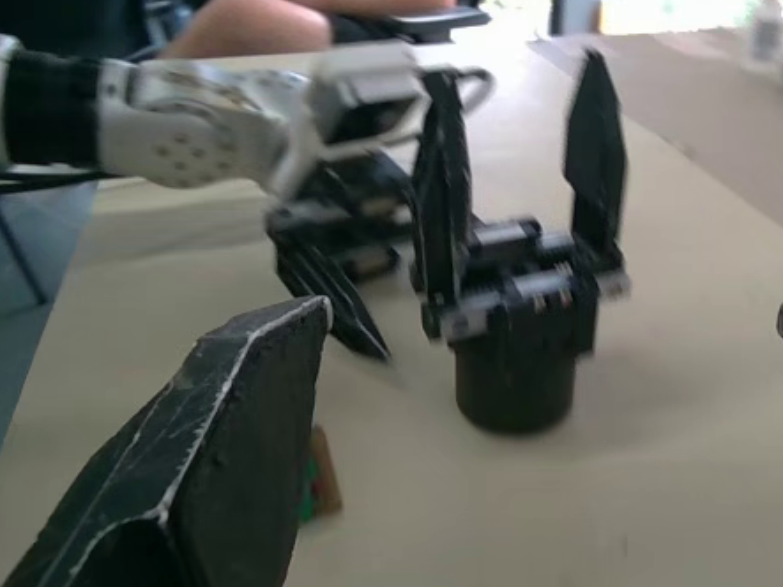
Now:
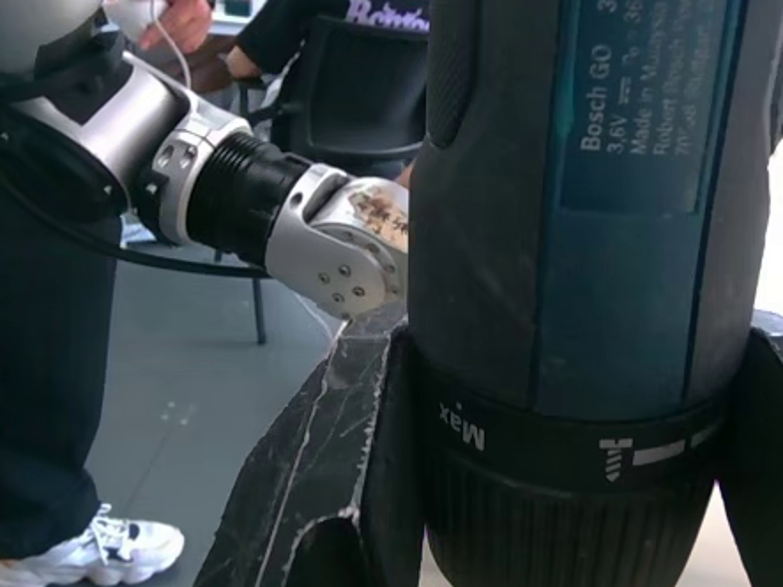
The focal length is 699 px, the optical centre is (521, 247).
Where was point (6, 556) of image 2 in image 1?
out of view
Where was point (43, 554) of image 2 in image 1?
out of view
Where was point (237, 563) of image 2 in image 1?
on the gripper
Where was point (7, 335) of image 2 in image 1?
out of view
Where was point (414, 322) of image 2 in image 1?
on the gripper
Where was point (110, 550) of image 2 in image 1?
out of view
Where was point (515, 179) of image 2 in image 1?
moved
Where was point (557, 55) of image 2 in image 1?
moved
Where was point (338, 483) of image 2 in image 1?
on the gripper
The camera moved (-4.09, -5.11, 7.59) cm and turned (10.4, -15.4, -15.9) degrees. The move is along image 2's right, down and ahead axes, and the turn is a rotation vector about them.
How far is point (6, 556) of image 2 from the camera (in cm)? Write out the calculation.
Same point in image 1: out of view, so can't triangulate
Depth by eye ≈ 92.1 cm
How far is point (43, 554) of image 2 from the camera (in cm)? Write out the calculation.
Same point in image 1: out of view, so can't triangulate
Depth by eye ≈ 94.3 cm
